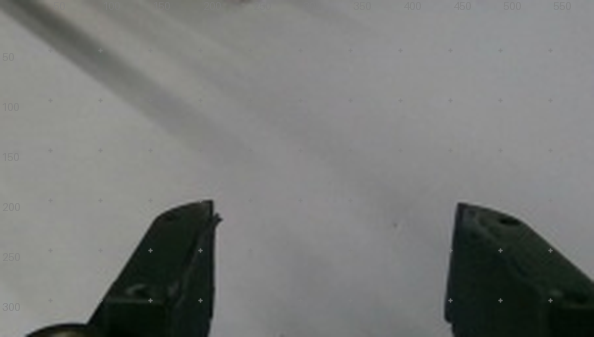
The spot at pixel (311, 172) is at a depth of 172 mm.
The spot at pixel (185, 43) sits 204 mm from the camera.
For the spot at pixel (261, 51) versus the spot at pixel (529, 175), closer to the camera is the spot at pixel (529, 175).
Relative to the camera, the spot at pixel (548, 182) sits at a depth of 166 mm.
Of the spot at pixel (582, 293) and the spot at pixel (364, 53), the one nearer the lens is the spot at pixel (582, 293).
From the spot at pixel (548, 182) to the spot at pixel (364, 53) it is 72 mm.
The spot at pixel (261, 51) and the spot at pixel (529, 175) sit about 96 mm from each other.
